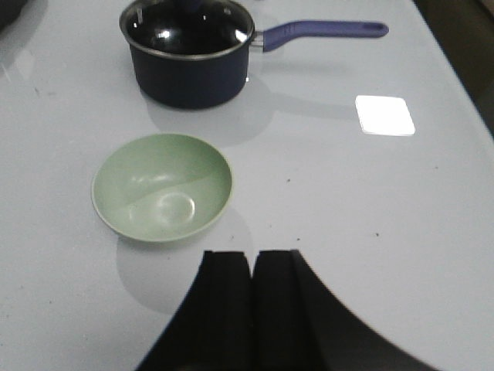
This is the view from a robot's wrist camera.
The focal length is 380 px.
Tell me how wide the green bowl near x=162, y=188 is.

approximately 0.135 metres

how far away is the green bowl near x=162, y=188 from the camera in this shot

approximately 0.437 metres

